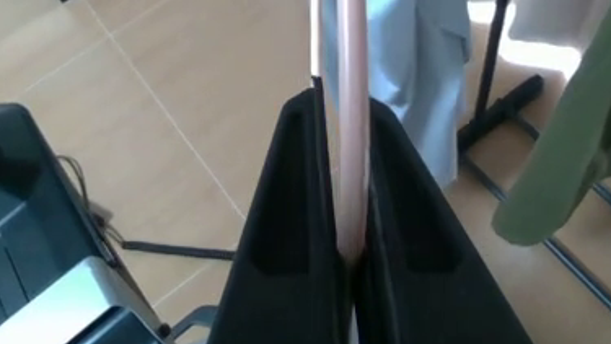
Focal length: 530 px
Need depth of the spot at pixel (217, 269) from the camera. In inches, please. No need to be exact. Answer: roughly 47 in
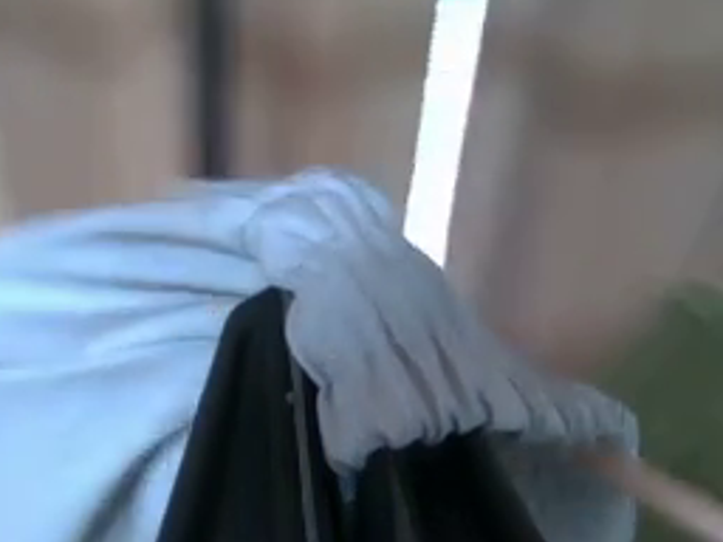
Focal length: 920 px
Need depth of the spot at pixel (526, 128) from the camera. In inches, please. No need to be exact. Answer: roughly 26 in
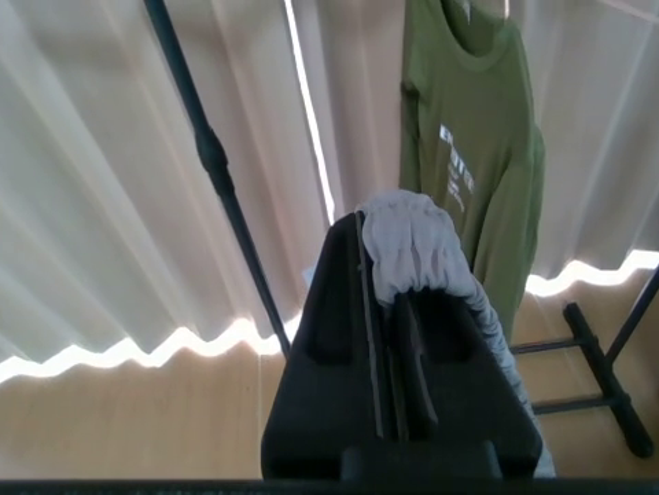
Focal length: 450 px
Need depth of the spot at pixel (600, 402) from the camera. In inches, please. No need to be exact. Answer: roughly 39 in
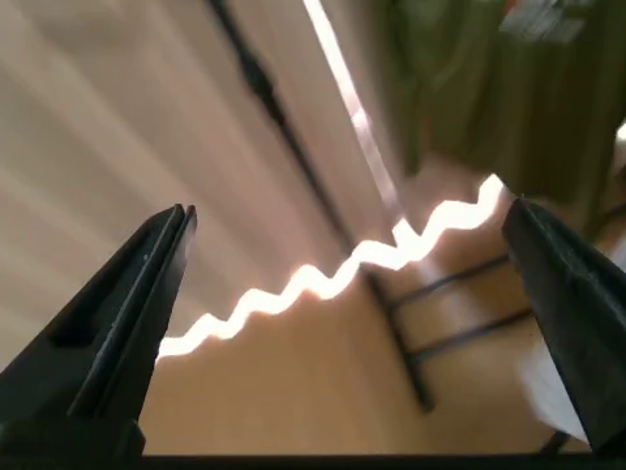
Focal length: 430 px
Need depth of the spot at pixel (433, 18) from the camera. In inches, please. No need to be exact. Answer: roughly 19 in
